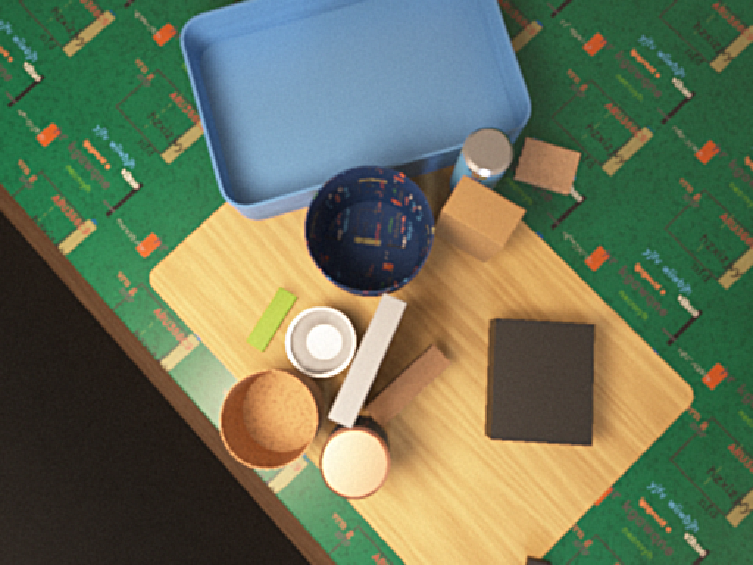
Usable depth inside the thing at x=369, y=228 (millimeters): 116
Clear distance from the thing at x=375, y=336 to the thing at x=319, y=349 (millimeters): 9
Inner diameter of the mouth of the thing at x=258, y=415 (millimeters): 102
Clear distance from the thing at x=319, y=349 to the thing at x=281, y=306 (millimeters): 23
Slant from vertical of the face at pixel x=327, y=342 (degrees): 90
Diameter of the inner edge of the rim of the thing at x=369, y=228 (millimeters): 134
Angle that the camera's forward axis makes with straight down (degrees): 7
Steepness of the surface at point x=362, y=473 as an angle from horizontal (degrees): 0
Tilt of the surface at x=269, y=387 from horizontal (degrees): 0
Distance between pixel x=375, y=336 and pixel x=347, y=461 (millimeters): 145
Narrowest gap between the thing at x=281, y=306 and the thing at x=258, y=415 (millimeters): 24
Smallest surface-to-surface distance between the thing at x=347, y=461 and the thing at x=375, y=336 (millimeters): 7
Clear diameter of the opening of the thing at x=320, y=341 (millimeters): 75
